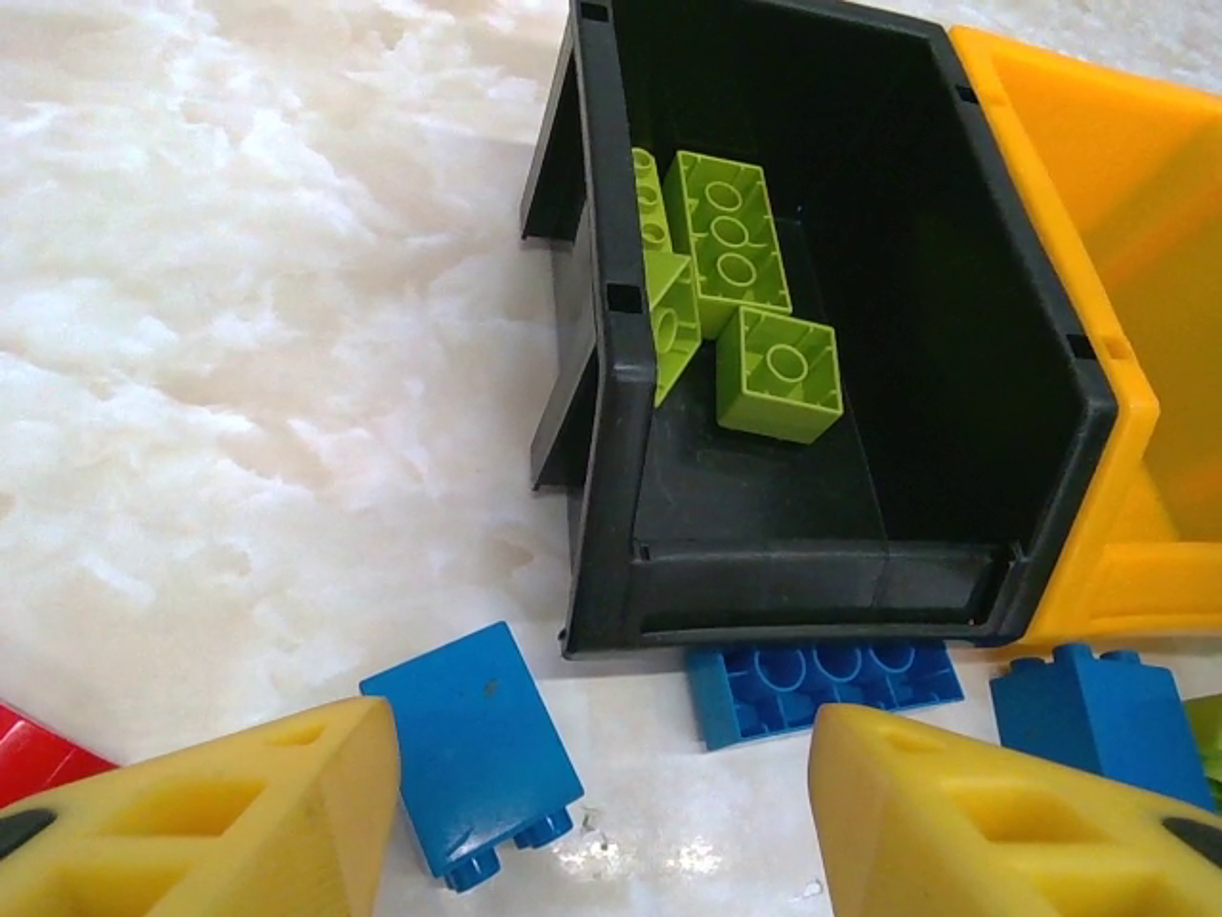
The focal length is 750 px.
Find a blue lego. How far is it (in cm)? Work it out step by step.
Position in the image: (489, 778)
Edges: (430, 651), (510, 838)
Apparent size = sqrt((510 - 430)^2 + (838 - 651)^2) = 203 px
Real size: about 3.8 cm
Depth = focal length * real size / apparent size = 750 * 3.8 / 203 = 14.0 cm
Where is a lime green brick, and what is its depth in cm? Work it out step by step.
Position in the image: (778, 371)
Edges: (716, 375), (839, 375)
Apparent size = 839 - 716 = 123 px
Real size: about 3.6 cm
Depth = focal length * real size / apparent size = 750 * 3.6 / 123 = 22.0 cm
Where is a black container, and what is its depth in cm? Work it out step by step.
Position in the image: (923, 520)
Edges: (557, 328), (1074, 311)
Apparent size = sqrt((1074 - 557)^2 + (328 - 311)^2) = 517 px
Real size: about 13.4 cm
Depth = focal length * real size / apparent size = 750 * 13.4 / 517 = 19.4 cm
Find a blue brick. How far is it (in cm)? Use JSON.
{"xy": [1104, 715], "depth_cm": 18.8}
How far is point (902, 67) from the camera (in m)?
0.230
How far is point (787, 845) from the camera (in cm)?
18.3
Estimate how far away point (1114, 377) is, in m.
0.171
